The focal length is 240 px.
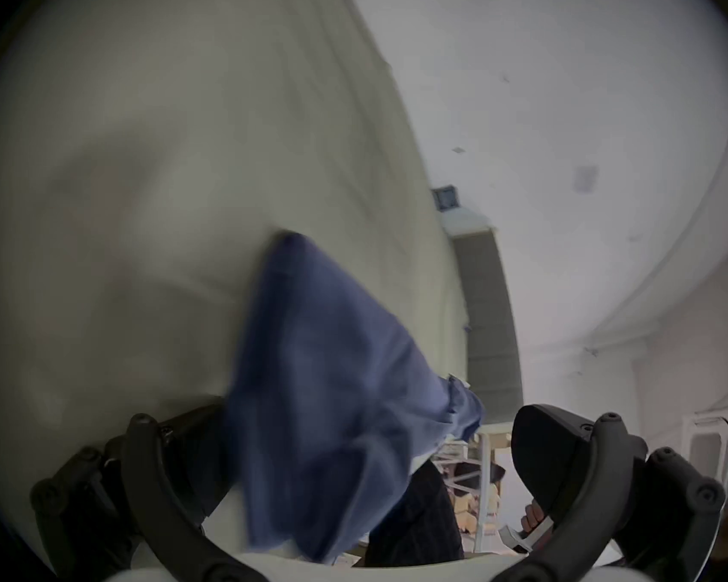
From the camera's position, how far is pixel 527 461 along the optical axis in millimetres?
57

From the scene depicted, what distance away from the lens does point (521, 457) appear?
6.2cm

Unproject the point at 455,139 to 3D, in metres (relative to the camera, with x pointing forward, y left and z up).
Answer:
(0.993, -0.438, 0.749)

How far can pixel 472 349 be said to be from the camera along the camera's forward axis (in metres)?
1.101

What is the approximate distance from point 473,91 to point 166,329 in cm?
129.5

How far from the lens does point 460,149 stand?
1.025 m

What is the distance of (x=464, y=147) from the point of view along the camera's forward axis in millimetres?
1010

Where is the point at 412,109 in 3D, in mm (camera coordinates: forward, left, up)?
(924, -213, 853)

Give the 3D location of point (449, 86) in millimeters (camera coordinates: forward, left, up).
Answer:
(798, -371, 927)

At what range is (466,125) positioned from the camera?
3.031 feet

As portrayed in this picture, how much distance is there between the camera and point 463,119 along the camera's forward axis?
903mm

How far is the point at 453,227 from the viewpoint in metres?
1.381

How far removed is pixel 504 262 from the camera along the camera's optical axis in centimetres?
150.9
